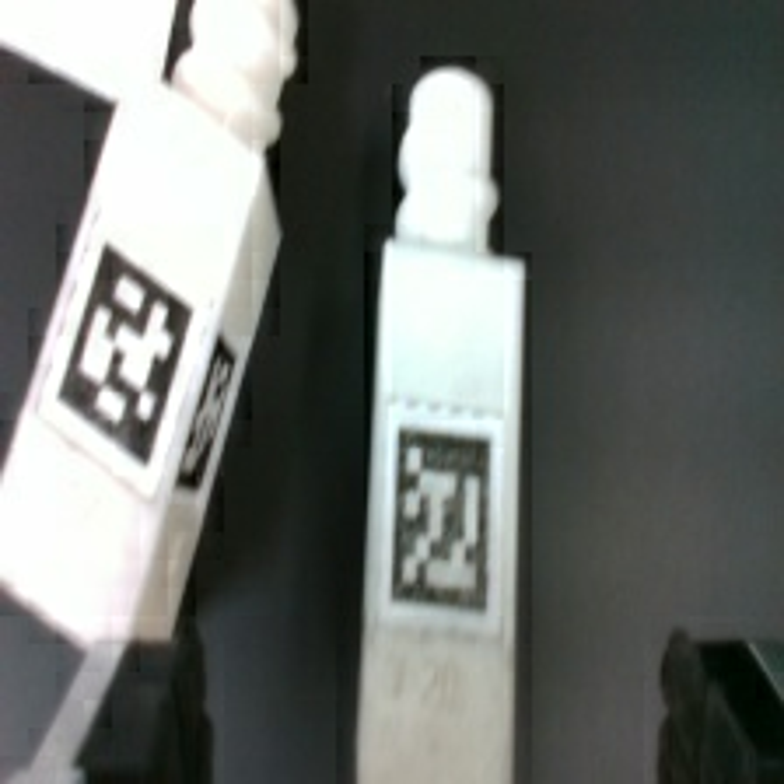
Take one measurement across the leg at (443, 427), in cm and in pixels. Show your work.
True span ~ 3.0 cm
Edge pixels: (374, 426), (518, 429)
Span in the image = sqrt((518 - 374)**2 + (429 - 426)**2) = 144 px
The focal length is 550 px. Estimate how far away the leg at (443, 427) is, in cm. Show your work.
Depth = focal length * true span / span in the image = 550 * 3.0 / 144 = 11.5 cm
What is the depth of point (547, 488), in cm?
14.4
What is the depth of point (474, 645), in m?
0.110
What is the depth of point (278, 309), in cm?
14.1
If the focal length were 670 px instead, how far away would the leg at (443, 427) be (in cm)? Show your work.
Depth = focal length * true span / span in the image = 670 * 3.0 / 144 = 14.0 cm
